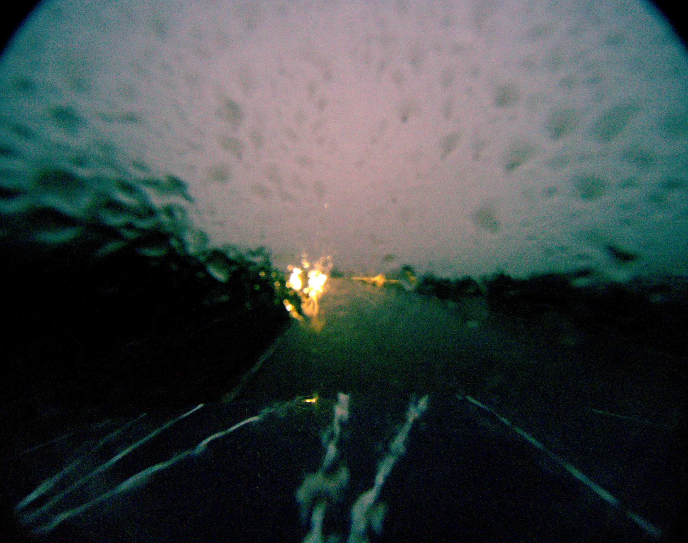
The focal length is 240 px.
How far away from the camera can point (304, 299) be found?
1585 centimetres

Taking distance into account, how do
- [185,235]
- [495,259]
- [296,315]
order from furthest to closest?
[296,315] > [185,235] > [495,259]

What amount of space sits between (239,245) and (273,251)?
1845cm

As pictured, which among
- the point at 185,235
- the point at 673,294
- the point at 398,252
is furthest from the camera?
the point at 673,294

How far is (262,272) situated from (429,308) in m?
22.6

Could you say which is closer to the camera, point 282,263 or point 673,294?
point 282,263

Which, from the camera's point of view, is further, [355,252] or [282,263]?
[282,263]

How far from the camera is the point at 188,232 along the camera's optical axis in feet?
27.3

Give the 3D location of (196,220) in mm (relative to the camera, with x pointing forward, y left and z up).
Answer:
(9308, 5736, 2062)

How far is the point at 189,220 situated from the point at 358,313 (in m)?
7.81

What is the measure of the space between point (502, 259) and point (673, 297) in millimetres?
64927

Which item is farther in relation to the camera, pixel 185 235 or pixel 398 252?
pixel 185 235

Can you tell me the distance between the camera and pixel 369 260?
282cm

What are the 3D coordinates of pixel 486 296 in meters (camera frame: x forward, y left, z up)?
(9.48, -5.56, -0.89)

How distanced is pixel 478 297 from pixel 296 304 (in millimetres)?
8841

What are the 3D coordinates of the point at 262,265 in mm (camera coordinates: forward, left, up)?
(29836, 10200, 1127)

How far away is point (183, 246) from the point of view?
313 inches

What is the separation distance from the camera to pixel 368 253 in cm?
270

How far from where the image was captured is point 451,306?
10.5 m

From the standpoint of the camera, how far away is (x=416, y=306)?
1106cm

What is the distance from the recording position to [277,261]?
107 ft

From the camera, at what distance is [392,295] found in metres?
15.5

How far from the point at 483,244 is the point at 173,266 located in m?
8.28
